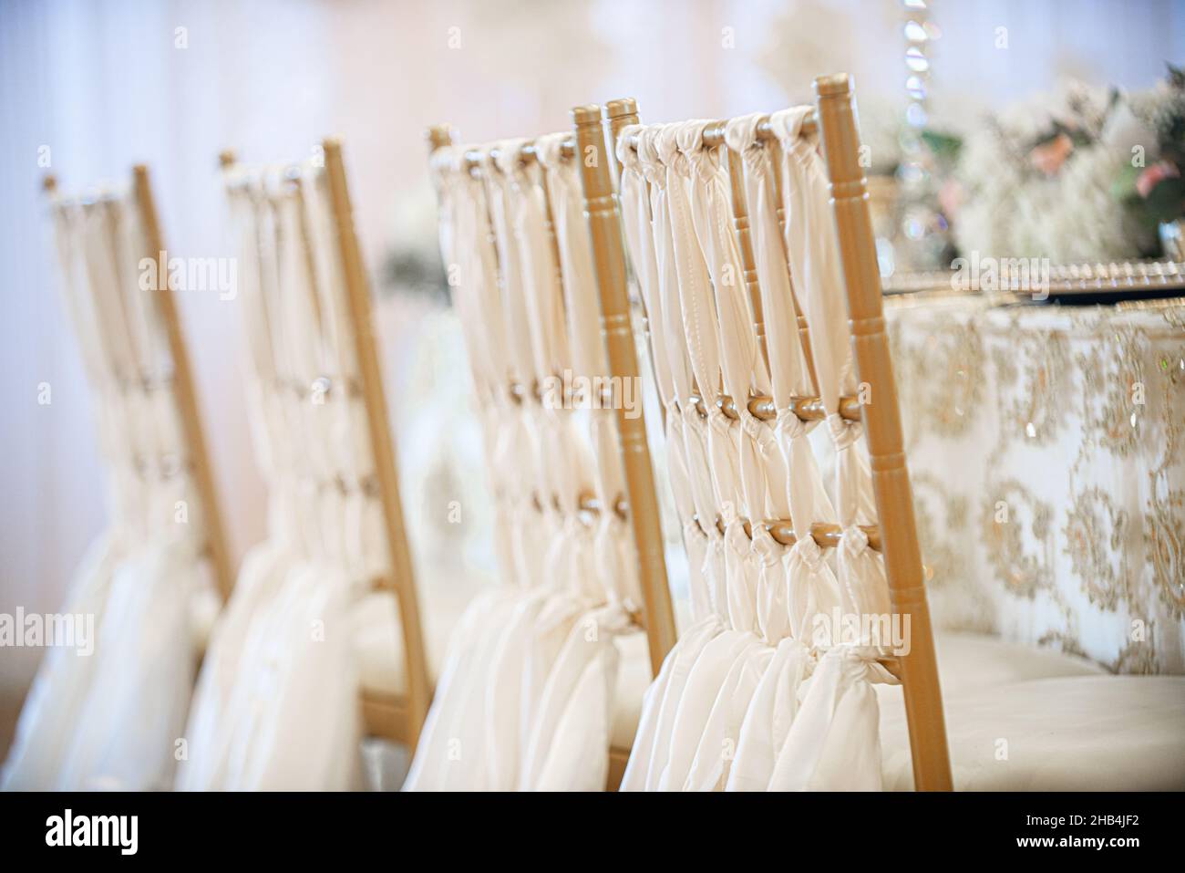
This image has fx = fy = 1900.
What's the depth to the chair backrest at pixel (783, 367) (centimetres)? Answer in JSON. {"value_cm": 142.5}
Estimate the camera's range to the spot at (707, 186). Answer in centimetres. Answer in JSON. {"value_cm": 144.9}
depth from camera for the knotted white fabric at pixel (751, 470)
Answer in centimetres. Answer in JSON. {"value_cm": 147.2}
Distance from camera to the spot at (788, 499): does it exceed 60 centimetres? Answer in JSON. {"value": true}
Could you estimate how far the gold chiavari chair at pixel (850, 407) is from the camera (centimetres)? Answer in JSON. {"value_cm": 139.6}
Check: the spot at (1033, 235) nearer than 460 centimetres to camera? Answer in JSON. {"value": true}
